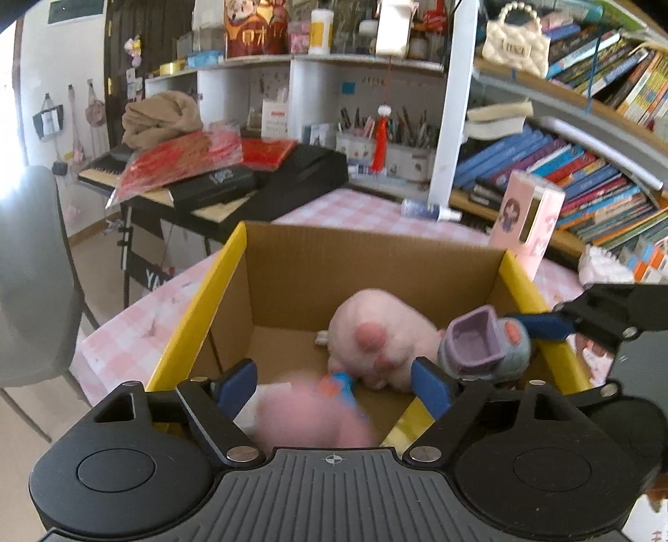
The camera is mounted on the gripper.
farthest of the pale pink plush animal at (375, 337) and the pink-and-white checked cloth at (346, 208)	the pink-and-white checked cloth
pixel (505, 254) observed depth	0.24 m
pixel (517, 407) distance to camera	0.08 m
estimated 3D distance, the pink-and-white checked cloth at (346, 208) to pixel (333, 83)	0.48 m
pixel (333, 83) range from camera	0.75 m
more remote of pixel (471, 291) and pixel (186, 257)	pixel (186, 257)
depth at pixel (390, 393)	0.25 m
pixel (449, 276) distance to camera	0.26 m
